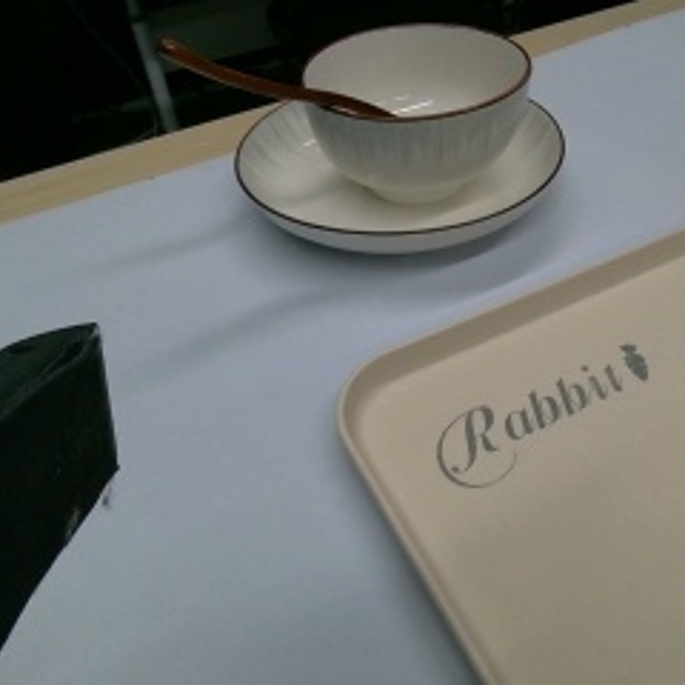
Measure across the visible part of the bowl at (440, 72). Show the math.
Actual size ≈ 10.3 cm
Opposite edges: (312, 126), (527, 99)
Apparent size = sqrt((527 - 312)^2 + (126 - 99)^2) = 217 px
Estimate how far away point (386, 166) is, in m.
0.295
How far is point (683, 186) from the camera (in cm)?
34.8
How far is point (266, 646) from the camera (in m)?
0.189
